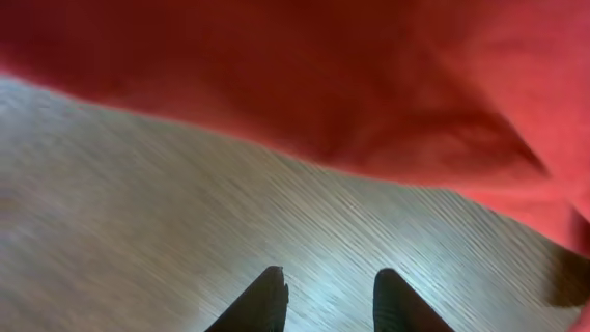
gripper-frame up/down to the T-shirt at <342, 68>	4.9 cm up
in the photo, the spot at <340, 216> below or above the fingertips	above
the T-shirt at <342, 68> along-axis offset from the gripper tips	6.2 cm
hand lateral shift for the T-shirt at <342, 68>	0.5 cm to the right
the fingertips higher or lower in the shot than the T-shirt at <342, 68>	lower
